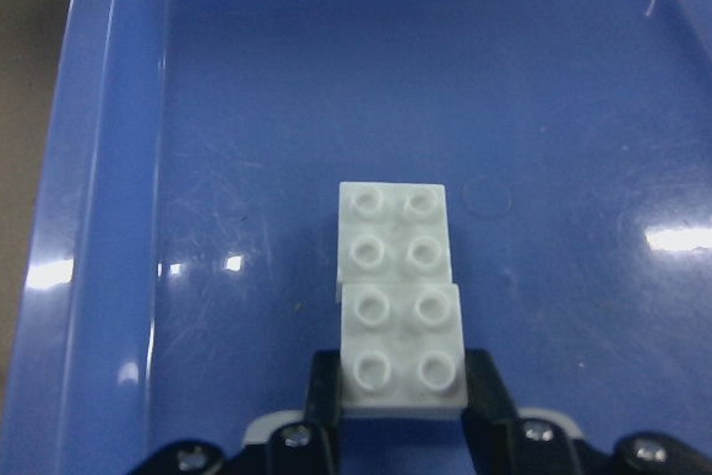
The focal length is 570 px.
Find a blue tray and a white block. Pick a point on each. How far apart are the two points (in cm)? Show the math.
Blue tray: pixel (523, 48), depth ≈ 23.0 cm
White block: pixel (401, 330), depth ≈ 14.6 cm
Difference in the image plane ≈ 10.7 cm
Depth difference = 23.0 - 14.6 = 8.4 cm
Total distance = √(difference in the image plane² + depth difference²) = √(10.7² + 8.4²) = 13.6 cm
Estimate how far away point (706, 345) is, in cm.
17.2
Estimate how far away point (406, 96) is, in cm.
21.5
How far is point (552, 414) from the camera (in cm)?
15.3
